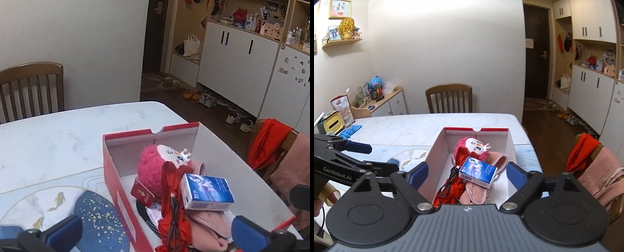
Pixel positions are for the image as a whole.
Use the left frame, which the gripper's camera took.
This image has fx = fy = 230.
The surface at [95, 16] is how far from the camera? Give it in cm.
Answer: 120.0
Estimate the real-world distance between the blue-and-white carton at pixel [209, 192] and the surface at [138, 94]. Give it in cm.
Answer: 136.4
How far is the blue-and-white placemat at pixel [102, 231] from the red shoebox at pixel [151, 133]? Give it in cm.
Answer: 20.2
Camera-to-pink plush toy at pixel [155, 166] range? Give it in cm.
Answer: 36.6
Tell me the distance from the viewpoint to the blue-and-white carton at pixel [209, 192]. Give it in cm.
Answer: 32.2
In this image, which is closer: the red shoebox at pixel [151, 133] or the blue-and-white placemat at pixel [102, 231]?
Answer: blue-and-white placemat
Who is nearer to the camera, the marble table at pixel [25, 144] or the small red packet at pixel [143, 194]?
Answer: small red packet
So how far away from us is the surface at [197, 175] in this picture? Give it in cm.
Answer: 34.7
